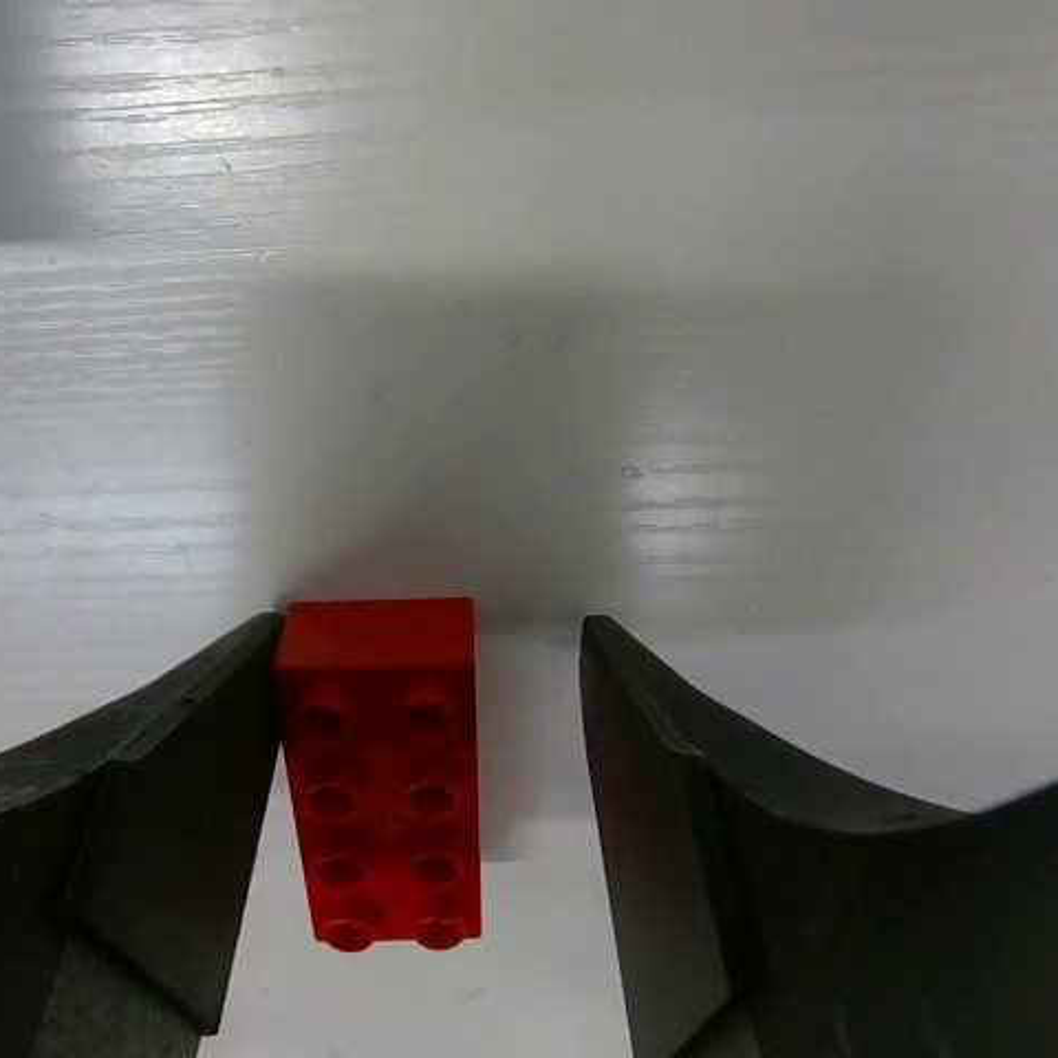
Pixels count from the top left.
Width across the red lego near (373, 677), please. The red lego near (373, 677) measures 30 mm across.
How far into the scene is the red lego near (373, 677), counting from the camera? The red lego near (373, 677) lies at roughly 129 mm from the camera.
